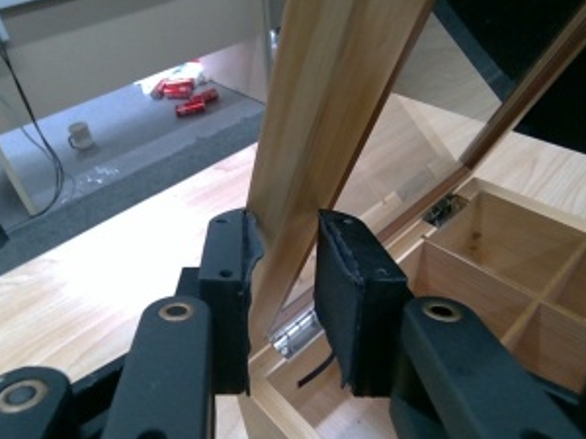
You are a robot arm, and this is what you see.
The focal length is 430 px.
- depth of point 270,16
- 73 inches
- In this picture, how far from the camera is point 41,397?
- 2 inches
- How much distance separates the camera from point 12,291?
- 14 inches
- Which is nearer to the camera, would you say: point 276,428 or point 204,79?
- point 276,428
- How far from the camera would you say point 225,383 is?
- 3 inches
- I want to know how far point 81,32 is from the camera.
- 53 inches
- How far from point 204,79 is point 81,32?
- 40 inches
